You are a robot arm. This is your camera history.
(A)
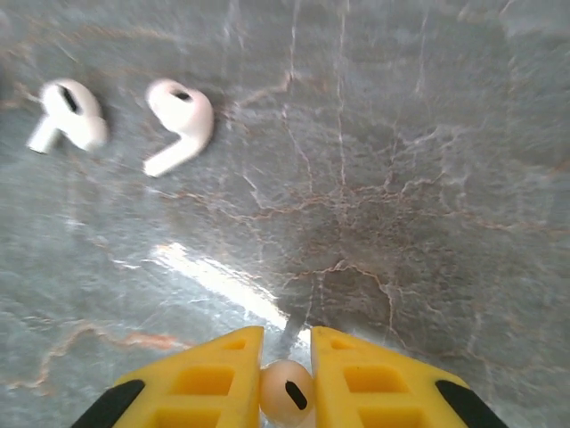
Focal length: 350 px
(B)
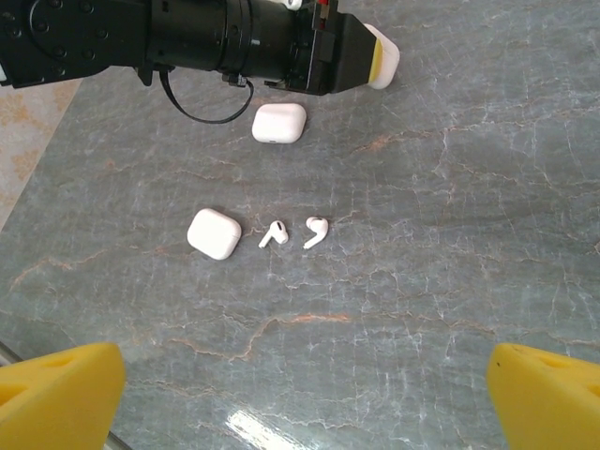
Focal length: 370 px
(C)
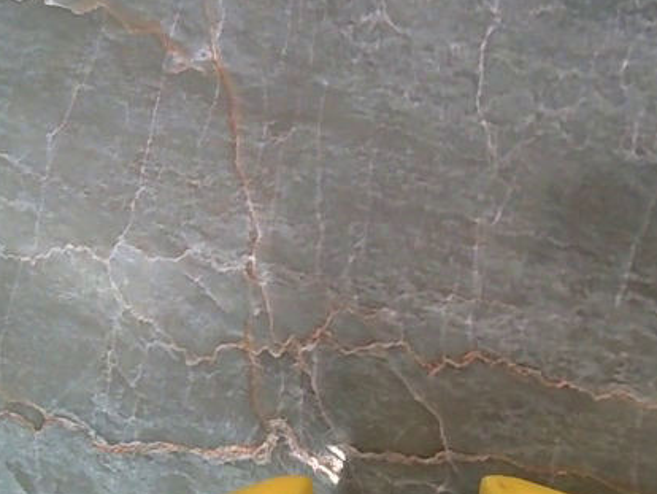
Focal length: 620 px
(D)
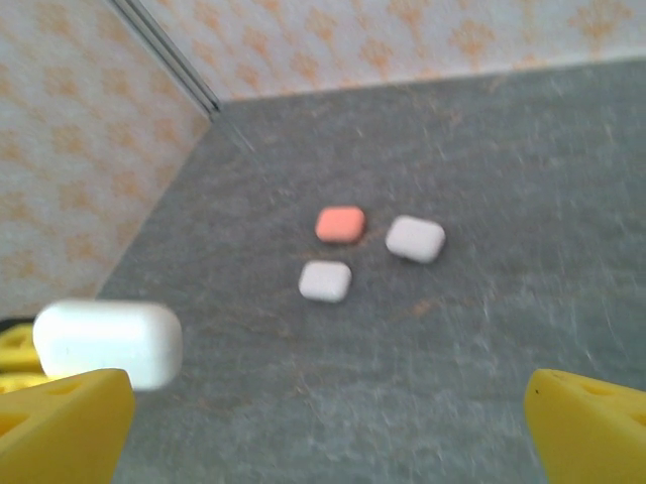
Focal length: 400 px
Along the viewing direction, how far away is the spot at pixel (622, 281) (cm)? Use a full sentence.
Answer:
Measured from the camera, the spot at pixel (622, 281) is 33 cm away.
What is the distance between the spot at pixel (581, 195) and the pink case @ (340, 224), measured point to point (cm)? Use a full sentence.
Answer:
The 3D distance between the spot at pixel (581, 195) and the pink case @ (340, 224) comes to 25 cm.
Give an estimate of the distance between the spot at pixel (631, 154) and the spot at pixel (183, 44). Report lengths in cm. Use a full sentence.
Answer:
A straight line from the spot at pixel (631, 154) to the spot at pixel (183, 44) would be 76 cm long.
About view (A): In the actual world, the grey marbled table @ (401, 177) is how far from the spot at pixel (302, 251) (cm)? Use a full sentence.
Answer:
The actual distance between the grey marbled table @ (401, 177) and the spot at pixel (302, 251) is close to 4 cm.
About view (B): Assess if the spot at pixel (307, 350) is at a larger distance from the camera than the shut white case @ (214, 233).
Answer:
no
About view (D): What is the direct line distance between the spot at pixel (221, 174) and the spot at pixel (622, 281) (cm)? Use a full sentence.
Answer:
The 3D distance between the spot at pixel (221, 174) and the spot at pixel (622, 281) comes to 58 cm.
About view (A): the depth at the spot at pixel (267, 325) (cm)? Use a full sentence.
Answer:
Seen from the camera, the spot at pixel (267, 325) lies at a depth of 12 cm.
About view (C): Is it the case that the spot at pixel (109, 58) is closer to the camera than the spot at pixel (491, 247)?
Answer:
no
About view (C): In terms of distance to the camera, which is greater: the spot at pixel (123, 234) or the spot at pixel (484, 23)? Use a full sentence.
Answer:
Between the spot at pixel (123, 234) and the spot at pixel (484, 23), the object deeper in the scene is the spot at pixel (123, 234).
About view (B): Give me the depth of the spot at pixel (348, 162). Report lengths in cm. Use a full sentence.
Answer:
Seen from the camera, the spot at pixel (348, 162) lies at a depth of 36 cm.
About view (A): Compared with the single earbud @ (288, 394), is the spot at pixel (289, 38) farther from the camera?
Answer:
yes
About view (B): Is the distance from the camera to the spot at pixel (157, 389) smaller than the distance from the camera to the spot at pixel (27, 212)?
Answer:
yes
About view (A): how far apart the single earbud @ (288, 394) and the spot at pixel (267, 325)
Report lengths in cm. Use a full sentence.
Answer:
In the real scene, the single earbud @ (288, 394) and the spot at pixel (267, 325) are separated by 4 cm, point to point.
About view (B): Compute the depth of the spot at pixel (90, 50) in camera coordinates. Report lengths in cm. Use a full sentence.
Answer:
The spot at pixel (90, 50) is at a depth of 20 cm.
